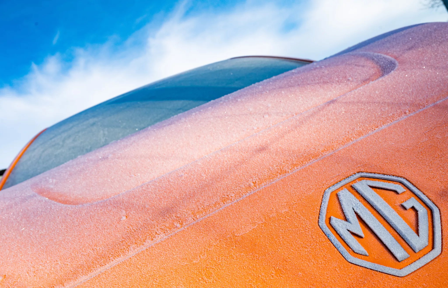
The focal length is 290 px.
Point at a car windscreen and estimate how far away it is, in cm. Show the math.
Pixel: (142, 110)
Edge pixels: (3, 186), (305, 61)
Span in pixels = sqrt((305 - 3)**2 + (186 - 61)**2) = 327 px
Real span ~ 99.0 cm
Distance = focal length * real span / span in pixels = 290 * 99.0 / 327 = 87.8 cm
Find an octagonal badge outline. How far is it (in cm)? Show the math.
Pixel: (374, 265)
Edge pixels: (321, 204), (441, 248)
Span in pixels = sqrt((441 - 321)**2 + (248 - 204)**2) = 128 px
Real span ~ 10.5 cm
Distance = focal length * real span / span in pixels = 290 * 10.5 / 128 = 23.8 cm
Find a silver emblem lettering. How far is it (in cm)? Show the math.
Pixel: (376, 225)
Edge pixels: (341, 206), (427, 236)
Span in pixels = sqrt((427 - 341)**2 + (236 - 206)**2) = 91 px
Real span ~ 8.0 cm
Distance = focal length * real span / span in pixels = 290 * 8.0 / 91 = 25.5 cm
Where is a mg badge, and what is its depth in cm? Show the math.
Pixel: (381, 223)
Edge pixels: (322, 199), (441, 247)
Span in pixels = sqrt((441 - 322)**2 + (247 - 199)**2) = 128 px
Real span ~ 11.0 cm
Distance = focal length * real span / span in pixels = 290 * 11.0 / 128 = 24.9 cm
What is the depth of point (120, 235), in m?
0.274
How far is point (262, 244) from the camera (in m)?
0.247
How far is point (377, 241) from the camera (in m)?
0.239
